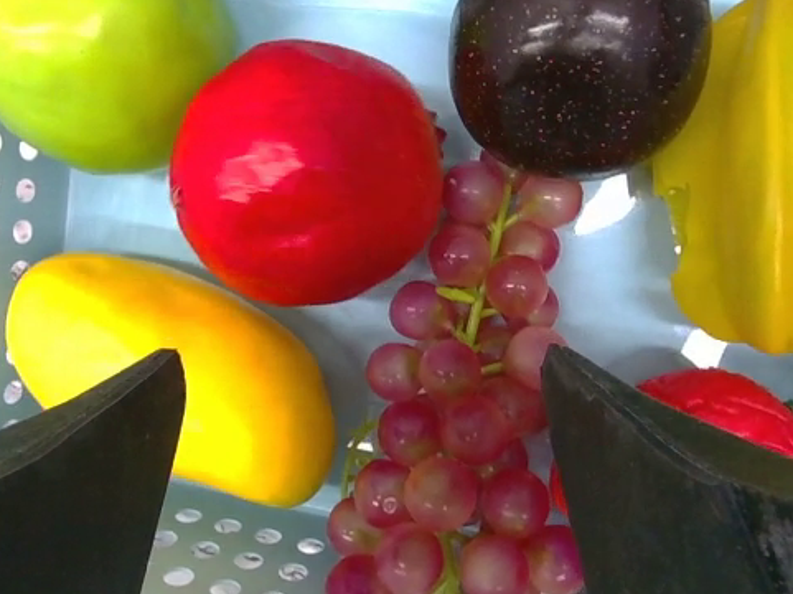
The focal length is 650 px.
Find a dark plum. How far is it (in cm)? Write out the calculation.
Pixel: (579, 33)
Edges: (450, 44), (709, 44)
Span in the image = 709 − 450 = 259 px
Physical span ≈ 6.1 cm
Distance = focal length × physical span / span in the image = 650 × 6.1 / 259 = 15.3 cm
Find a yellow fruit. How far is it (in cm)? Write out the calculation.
Pixel: (89, 314)
Edges: (17, 288), (332, 451)
Span in the image = √((332 − 17)² + (451 − 288)²) = 355 px
Physical span ≈ 11.3 cm
Distance = focal length × physical span / span in the image = 650 × 11.3 / 355 = 20.7 cm
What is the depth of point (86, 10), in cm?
16.5
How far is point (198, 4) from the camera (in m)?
0.187
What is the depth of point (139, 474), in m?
0.120
